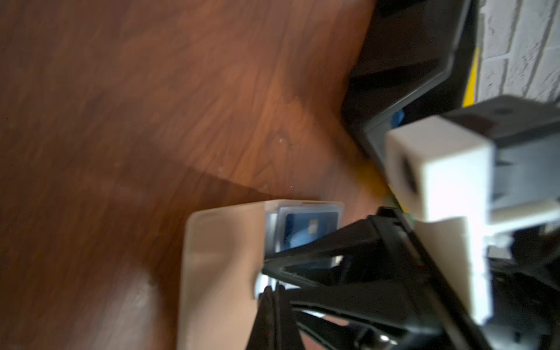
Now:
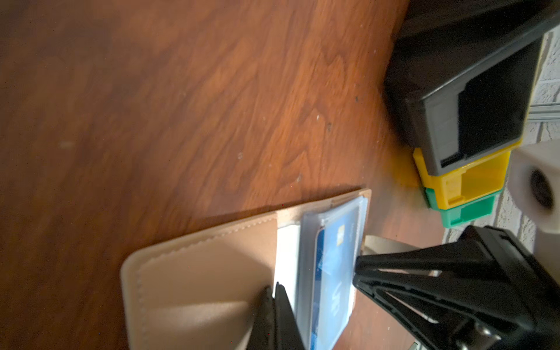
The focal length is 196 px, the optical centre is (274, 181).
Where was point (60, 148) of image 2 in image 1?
[114, 167]
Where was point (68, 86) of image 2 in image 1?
[120, 133]
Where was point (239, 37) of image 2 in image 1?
[220, 94]
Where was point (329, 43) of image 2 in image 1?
[288, 88]
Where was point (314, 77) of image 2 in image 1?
[277, 113]
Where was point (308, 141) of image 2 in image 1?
[273, 158]
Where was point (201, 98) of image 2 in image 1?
[194, 133]
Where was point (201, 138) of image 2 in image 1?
[193, 158]
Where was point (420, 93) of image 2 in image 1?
[362, 122]
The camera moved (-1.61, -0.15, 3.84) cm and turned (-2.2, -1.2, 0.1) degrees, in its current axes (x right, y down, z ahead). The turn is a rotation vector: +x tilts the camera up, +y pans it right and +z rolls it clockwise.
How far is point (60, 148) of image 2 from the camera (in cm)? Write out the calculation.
Same point in image 1: (114, 167)
Lens distortion: small
Without the rotation = (114, 167) rotated by (2.2, 1.2, -0.1) degrees = (120, 160)
Shift in x = 120 - 60 = 60 px
Pixels from centre = 120 - 274 = -154 px
Depth = (focal length * move right - pixels from centre * move ahead) / shift = (196 * (-1.61) - (-154) * 3.84) / 60 = (-315.56 - (-591.36)) / 60 = 275.8 / 60 = 4.6 cm
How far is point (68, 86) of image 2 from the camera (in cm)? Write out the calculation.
Same point in image 1: (120, 133)
Lens distortion: small
Without the rotation = (120, 133) rotated by (2.2, 1.2, -0.1) degrees = (125, 126)
Shift in x = 125 - 68 = 57 px
Pixels from centre = 125 - 274 = -149 px
Depth = (focal length * move right - pixels from centre * move ahead) / shift = (196 * (-1.61) - (-149) * 3.84) / 57 = (-315.56 - (-572.16)) / 57 = 256.6 / 57 = 4.5 cm
